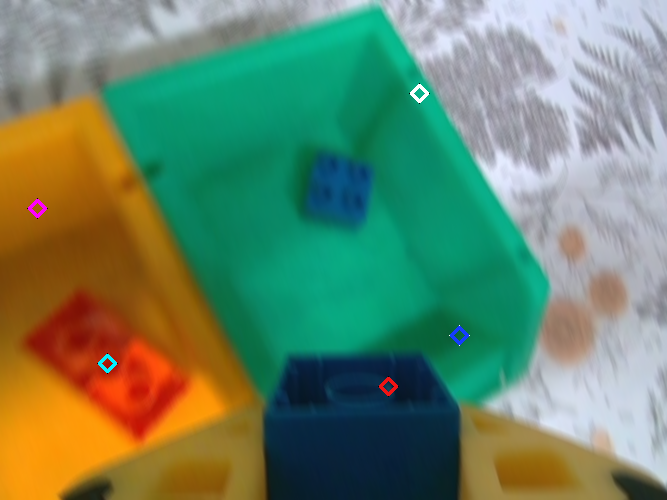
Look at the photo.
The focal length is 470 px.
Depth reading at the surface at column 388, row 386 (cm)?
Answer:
~9.0cm
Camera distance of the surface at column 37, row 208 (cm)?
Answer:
~19.1cm
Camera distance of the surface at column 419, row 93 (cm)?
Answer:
~19.3cm
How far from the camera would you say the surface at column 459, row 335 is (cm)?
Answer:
~24.5cm
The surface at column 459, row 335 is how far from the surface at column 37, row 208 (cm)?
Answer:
~20.4cm
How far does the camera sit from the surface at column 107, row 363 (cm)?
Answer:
~19.3cm
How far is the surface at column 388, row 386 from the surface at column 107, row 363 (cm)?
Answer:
~14.8cm
